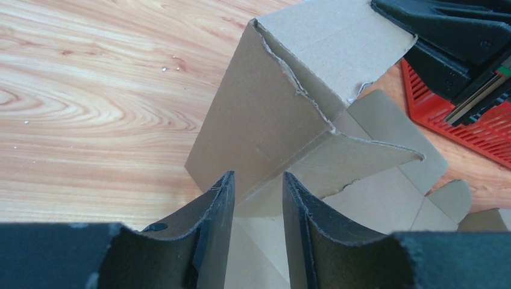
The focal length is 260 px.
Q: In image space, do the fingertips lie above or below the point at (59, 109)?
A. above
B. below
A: B
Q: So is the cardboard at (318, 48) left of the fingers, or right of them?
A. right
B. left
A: A
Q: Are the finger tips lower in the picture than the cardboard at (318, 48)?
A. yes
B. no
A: A
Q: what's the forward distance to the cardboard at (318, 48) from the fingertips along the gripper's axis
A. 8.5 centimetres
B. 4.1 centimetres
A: B
